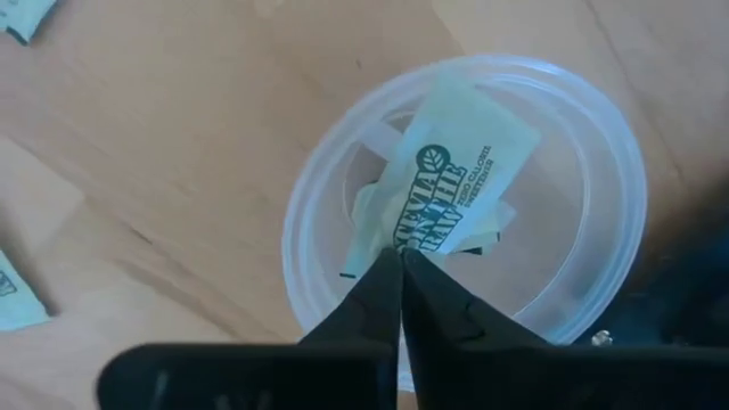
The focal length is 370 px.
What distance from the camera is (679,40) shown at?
5.60 inches

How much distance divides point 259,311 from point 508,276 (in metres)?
0.116

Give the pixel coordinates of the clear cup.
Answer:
(568, 148)

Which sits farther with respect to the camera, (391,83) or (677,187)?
(677,187)

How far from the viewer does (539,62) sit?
13.8 centimetres

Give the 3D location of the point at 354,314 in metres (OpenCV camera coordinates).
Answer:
(-0.002, 0.019, 0.064)

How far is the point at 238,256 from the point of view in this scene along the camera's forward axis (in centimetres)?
15.5

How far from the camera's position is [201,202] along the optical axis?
14.4 centimetres

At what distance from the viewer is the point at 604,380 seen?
34mm

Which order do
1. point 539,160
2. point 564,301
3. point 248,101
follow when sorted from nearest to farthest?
1. point 248,101
2. point 539,160
3. point 564,301

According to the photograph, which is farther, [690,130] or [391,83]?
[690,130]

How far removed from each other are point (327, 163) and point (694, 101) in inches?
6.05

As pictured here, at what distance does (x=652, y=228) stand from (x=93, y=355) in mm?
263

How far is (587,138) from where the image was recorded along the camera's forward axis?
0.153 metres

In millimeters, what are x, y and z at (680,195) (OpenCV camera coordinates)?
(146, -4, 169)

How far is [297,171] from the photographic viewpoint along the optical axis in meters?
0.144

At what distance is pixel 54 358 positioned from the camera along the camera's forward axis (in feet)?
0.530

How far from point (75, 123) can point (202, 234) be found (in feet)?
0.189
